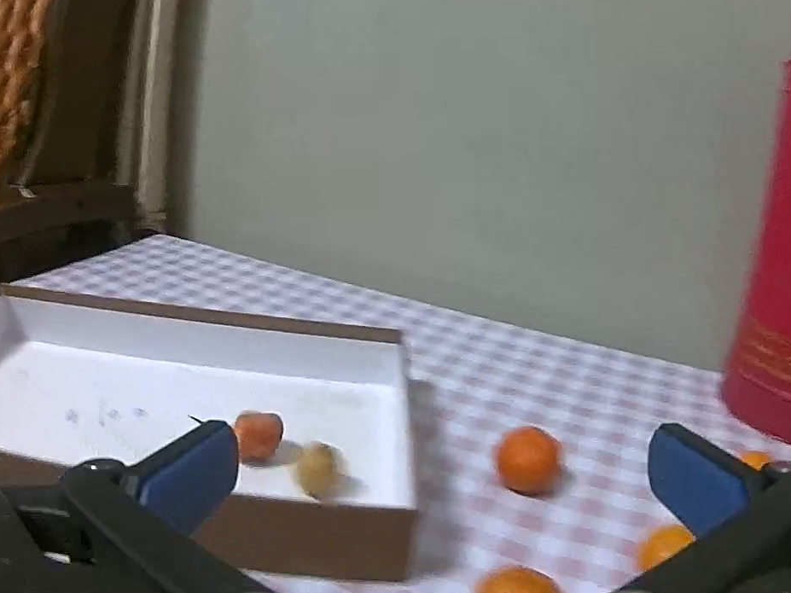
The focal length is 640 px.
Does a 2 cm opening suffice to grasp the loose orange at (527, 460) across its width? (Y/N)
N

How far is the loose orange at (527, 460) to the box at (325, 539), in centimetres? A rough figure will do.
13 cm

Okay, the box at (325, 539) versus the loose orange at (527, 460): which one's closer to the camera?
the box

